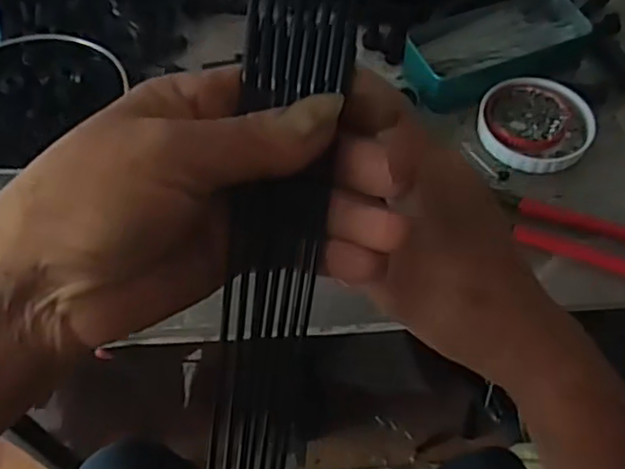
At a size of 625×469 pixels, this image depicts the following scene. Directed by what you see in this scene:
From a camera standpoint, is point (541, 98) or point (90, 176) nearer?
point (90, 176)

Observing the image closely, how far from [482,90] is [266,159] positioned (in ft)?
1.225

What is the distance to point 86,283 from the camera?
0.197 m

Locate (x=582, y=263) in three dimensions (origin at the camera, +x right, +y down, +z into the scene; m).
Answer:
(0.193, 0.021, 0.463)

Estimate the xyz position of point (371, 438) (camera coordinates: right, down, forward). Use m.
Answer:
(0.109, 0.370, 1.183)

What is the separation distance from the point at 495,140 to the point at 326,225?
0.326m

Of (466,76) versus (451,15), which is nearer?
(466,76)

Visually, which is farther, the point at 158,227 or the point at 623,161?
the point at 623,161

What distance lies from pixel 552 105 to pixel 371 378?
743 mm

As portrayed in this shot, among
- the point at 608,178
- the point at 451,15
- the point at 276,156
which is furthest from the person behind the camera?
the point at 451,15

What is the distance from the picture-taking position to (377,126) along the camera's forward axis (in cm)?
22.1

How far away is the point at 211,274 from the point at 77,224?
2.36 inches

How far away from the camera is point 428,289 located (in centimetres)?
26.3

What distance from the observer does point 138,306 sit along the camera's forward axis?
0.217m

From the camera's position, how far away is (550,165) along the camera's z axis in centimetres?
50.7

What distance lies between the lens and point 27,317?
19.7cm

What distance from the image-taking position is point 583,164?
0.514 metres

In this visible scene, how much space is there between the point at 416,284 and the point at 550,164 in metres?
0.292

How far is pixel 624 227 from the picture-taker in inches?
18.95

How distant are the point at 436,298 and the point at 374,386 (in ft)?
3.139

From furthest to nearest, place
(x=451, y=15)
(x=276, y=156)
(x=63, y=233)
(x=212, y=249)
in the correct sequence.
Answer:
(x=451, y=15) → (x=212, y=249) → (x=276, y=156) → (x=63, y=233)

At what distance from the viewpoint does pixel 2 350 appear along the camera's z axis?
0.653 feet

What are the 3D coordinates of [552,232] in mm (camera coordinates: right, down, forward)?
(176, -1, 476)
